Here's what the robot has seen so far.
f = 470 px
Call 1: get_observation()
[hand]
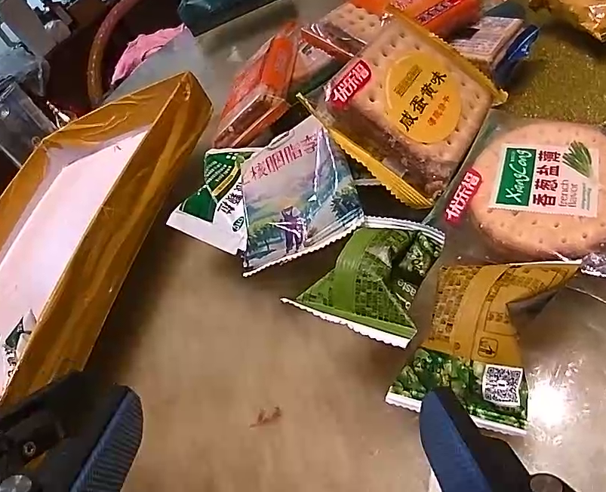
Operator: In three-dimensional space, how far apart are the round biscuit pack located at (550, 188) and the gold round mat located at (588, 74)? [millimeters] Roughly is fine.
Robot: 128 mm
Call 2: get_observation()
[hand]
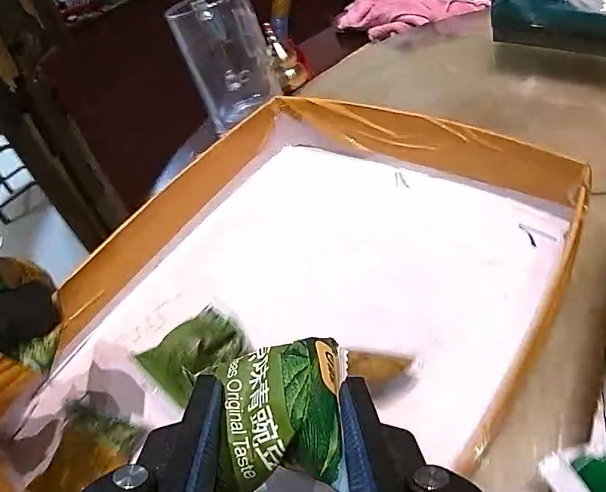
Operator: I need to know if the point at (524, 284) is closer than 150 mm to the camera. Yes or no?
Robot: no
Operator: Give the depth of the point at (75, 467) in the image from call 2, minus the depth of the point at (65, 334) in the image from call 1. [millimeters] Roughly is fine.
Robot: -41 mm
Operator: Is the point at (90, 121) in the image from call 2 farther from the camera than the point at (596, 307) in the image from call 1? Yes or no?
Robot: yes
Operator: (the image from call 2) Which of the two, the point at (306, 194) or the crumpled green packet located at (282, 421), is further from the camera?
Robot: the point at (306, 194)
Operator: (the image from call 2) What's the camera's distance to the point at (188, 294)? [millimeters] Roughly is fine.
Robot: 270 mm
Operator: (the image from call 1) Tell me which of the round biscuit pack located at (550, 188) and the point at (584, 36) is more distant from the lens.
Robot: the point at (584, 36)
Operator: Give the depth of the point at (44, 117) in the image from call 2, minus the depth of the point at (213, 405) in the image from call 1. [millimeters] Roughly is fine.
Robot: 807 mm
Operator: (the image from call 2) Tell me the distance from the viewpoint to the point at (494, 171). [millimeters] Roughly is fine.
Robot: 252 mm
